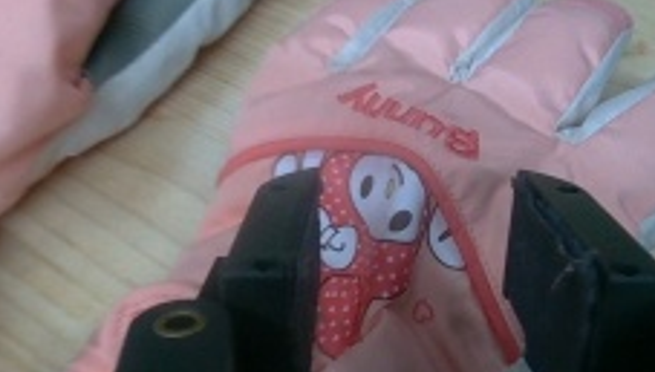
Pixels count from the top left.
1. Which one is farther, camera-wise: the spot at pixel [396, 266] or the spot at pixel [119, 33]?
the spot at pixel [119, 33]
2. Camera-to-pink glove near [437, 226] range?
4.8in
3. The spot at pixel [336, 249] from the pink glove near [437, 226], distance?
0.8in
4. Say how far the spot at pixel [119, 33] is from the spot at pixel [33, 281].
2.7in
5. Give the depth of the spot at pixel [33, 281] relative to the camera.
6.5in
